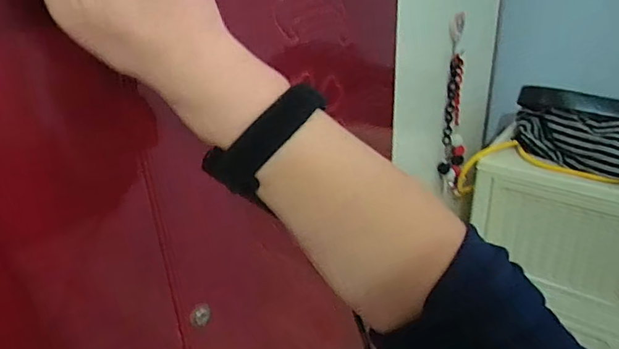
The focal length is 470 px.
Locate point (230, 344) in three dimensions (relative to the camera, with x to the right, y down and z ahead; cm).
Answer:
(-27.5, 59.4, 163.8)

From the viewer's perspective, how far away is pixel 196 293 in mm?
1565

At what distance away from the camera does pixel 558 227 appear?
2.701 feet

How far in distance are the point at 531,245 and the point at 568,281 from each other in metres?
0.090

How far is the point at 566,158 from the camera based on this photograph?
86.5cm

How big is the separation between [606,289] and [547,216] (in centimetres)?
15.9

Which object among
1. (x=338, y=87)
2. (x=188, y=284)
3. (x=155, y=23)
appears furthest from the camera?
(x=188, y=284)

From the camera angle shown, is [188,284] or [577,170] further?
[188,284]

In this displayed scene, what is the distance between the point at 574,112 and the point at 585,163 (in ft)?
0.333

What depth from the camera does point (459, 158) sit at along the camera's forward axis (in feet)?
2.878

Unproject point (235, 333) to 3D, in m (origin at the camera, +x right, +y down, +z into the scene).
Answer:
(-0.254, 0.546, 1.616)

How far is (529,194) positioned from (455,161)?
0.140 m

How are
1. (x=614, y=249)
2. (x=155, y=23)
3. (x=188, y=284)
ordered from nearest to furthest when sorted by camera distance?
(x=155, y=23)
(x=614, y=249)
(x=188, y=284)

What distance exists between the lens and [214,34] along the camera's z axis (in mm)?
271

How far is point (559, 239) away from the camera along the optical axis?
32.71 inches

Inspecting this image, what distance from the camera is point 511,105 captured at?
94.8 centimetres

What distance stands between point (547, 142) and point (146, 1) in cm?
85.1

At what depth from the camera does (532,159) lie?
88.1 centimetres

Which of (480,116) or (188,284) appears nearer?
(480,116)

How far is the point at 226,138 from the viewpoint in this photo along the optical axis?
0.264 meters

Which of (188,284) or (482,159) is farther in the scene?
(188,284)

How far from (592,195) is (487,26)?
383 mm

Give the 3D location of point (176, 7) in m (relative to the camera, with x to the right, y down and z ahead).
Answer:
(-0.073, -0.091, 0.256)
